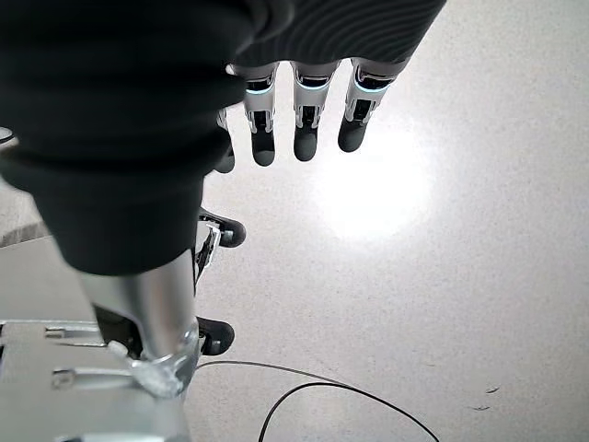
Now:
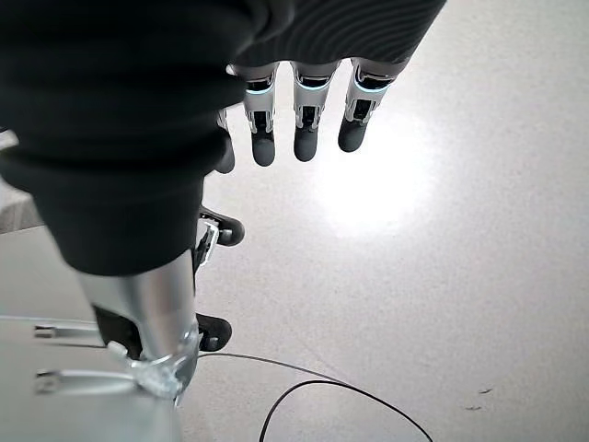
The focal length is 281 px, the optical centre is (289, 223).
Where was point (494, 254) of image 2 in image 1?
[495, 251]
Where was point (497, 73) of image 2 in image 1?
[489, 72]
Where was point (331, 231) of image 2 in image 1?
[331, 231]
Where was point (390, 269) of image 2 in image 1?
[391, 268]
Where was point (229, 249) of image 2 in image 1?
[230, 250]
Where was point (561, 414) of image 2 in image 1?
[571, 413]
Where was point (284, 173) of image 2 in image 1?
[284, 174]
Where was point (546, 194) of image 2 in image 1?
[543, 190]
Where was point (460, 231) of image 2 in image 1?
[460, 228]
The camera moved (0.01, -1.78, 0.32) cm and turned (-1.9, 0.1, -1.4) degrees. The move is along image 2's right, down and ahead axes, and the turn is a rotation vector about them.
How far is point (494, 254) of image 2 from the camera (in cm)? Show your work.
Same point in image 1: (495, 251)
Lens distortion: small
With the camera's turn undone = (495, 251) rotated by (1.9, -0.1, 1.4) degrees = (493, 247)
Shift in y = 247 - 254 = -7 px, too small to triangulate
Depth ≈ 63.1 cm
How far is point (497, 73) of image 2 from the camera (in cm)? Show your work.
Same point in image 1: (489, 72)
Lens distortion: small
With the camera's turn undone = (489, 72) rotated by (1.9, -0.1, 1.4) degrees = (496, 65)
Shift in y = 65 - 73 = -8 px, too small to triangulate
Depth ≈ 58.5 cm
